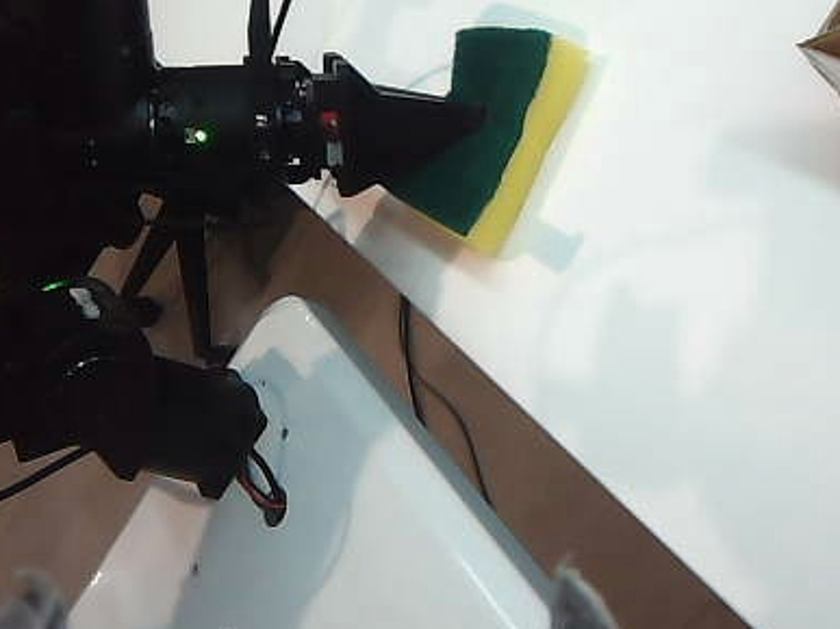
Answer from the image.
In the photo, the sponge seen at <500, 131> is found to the right of the gripper.
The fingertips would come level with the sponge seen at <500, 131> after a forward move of 36 centimeters.
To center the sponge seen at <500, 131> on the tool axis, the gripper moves 5 centimeters to the right and 14 centimeters down.
